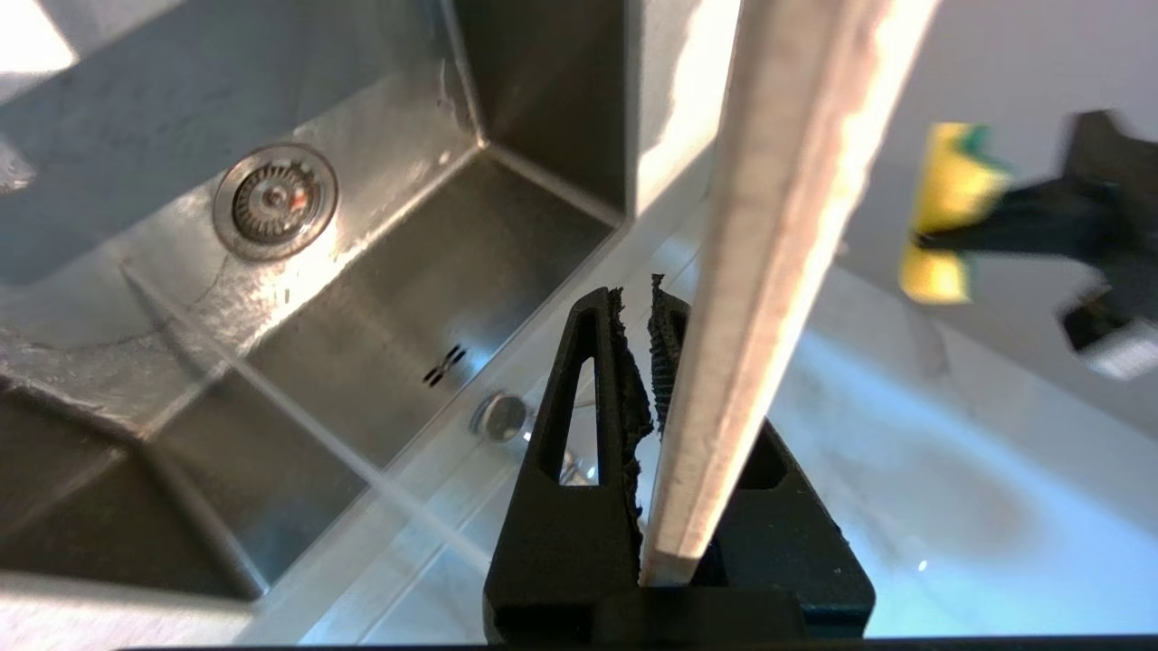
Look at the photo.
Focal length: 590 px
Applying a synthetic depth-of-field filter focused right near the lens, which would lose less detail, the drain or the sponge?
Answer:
the sponge
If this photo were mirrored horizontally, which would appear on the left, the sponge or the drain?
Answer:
the sponge
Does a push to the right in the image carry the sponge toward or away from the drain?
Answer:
away from
